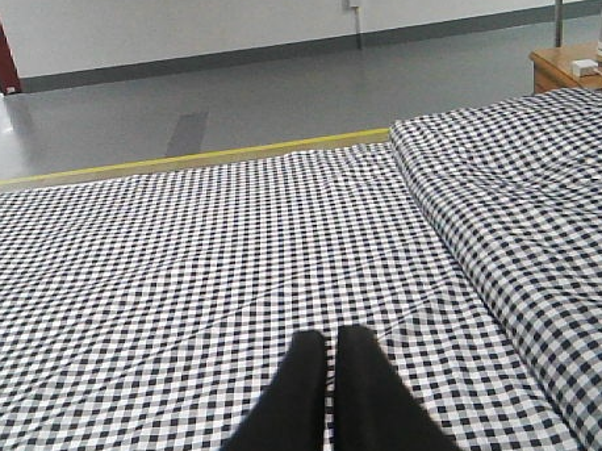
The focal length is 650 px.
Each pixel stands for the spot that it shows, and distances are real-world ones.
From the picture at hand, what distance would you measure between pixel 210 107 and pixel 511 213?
10.397 feet

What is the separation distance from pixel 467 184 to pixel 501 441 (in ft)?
1.712

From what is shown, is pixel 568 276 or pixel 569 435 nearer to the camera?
pixel 569 435

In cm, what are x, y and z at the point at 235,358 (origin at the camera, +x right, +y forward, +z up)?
(-8.5, 86.6, -17.5)

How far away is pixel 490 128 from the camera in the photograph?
1.297m

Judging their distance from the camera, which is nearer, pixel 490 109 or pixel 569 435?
pixel 569 435

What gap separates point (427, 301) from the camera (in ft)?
2.977

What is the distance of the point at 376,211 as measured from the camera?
119.1cm

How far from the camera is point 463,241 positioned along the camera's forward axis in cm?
96.0

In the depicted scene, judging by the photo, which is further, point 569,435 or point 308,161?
point 308,161

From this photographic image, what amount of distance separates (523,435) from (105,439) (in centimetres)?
46.3

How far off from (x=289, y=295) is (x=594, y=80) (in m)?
1.159

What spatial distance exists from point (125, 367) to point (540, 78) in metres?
1.623

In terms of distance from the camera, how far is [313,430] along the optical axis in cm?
8.4

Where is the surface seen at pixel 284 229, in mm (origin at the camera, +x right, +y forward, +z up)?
(-30, 1181, -7)

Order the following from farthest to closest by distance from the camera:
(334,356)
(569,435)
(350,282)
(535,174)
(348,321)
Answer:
1. (535,174)
2. (350,282)
3. (348,321)
4. (569,435)
5. (334,356)

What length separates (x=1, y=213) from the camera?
145.9 cm

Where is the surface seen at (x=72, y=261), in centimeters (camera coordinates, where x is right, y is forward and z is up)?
(-40.9, 119.6, -6.4)

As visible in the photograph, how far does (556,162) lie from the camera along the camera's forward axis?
3.636 ft

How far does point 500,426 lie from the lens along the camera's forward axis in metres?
0.690

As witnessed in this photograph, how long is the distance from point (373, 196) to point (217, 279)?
0.363m

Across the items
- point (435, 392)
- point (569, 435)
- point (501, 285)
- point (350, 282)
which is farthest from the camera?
point (350, 282)

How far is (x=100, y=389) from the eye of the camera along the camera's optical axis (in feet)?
2.782
